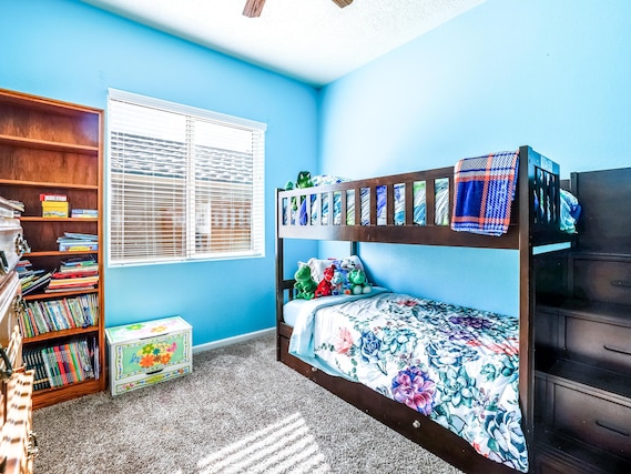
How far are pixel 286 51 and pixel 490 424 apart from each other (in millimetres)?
3139

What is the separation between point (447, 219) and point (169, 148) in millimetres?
2312

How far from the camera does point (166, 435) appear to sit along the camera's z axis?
1.76 meters

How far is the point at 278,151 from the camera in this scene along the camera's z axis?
11.2 feet

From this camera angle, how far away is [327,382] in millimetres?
2245

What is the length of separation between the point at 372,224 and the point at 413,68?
5.64 ft

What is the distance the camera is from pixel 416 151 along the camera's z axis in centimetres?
284

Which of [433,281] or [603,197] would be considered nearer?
[603,197]

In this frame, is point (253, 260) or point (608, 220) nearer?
point (608, 220)

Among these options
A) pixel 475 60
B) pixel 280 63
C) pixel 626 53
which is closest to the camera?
pixel 626 53

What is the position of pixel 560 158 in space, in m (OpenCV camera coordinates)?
(1.56, -0.50, 2.05)

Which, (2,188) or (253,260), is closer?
(2,188)

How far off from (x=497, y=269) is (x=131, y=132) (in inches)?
118

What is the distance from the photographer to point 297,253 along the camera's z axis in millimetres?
3599

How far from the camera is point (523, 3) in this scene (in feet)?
7.11

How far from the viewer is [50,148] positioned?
217cm

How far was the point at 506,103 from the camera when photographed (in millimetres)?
2286

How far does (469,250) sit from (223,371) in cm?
214

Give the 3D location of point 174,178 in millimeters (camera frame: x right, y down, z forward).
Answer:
(-1219, -509, 2775)

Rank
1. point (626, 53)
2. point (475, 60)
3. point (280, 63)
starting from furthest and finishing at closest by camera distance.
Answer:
point (280, 63) > point (475, 60) > point (626, 53)

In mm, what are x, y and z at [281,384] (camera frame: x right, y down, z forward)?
(-249, 1063, 2316)

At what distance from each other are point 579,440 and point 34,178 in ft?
11.1

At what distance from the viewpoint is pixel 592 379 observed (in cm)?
139
